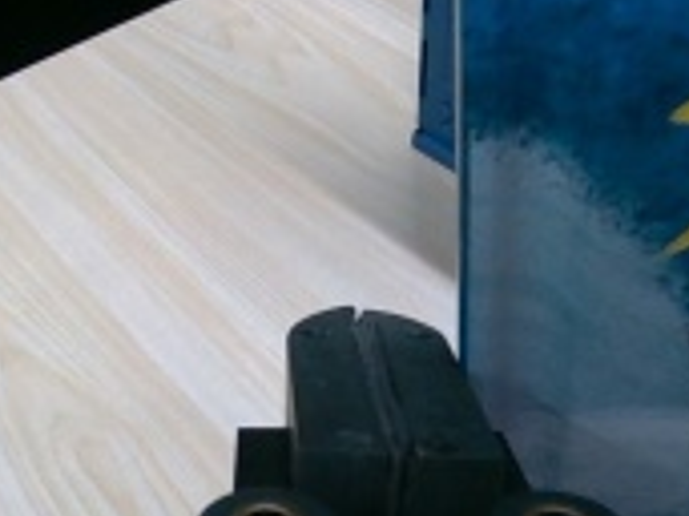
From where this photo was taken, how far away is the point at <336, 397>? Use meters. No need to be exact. About 0.09 m.
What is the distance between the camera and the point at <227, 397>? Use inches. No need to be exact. About 11 in.
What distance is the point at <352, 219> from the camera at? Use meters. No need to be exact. About 0.33 m.
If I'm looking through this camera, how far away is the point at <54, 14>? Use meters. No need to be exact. About 1.23 m.
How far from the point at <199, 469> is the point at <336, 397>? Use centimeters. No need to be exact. About 18 cm.
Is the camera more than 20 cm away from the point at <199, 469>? Yes.
